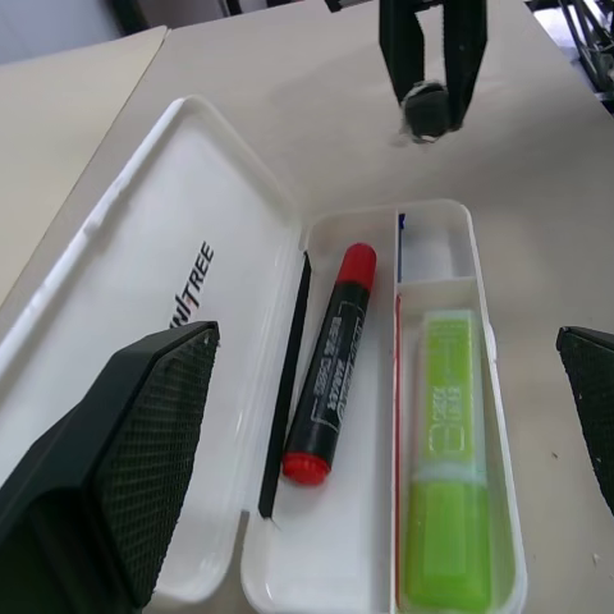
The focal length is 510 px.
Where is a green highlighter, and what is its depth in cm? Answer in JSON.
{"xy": [447, 572], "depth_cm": 14.6}
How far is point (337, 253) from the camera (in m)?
0.266
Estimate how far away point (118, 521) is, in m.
0.061
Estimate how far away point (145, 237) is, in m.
0.173
